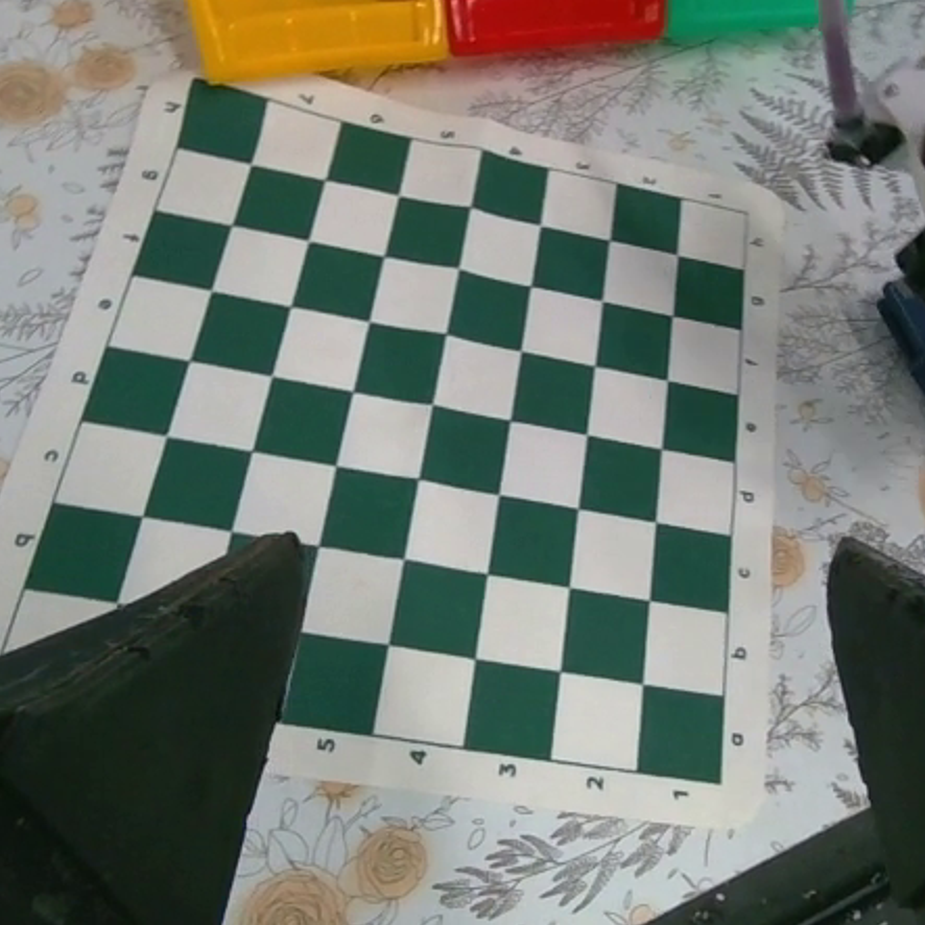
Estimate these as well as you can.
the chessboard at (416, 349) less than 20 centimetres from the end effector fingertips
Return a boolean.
False
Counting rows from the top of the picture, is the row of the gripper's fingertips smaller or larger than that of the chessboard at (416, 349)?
Larger
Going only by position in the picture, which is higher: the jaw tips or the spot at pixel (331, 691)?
The jaw tips
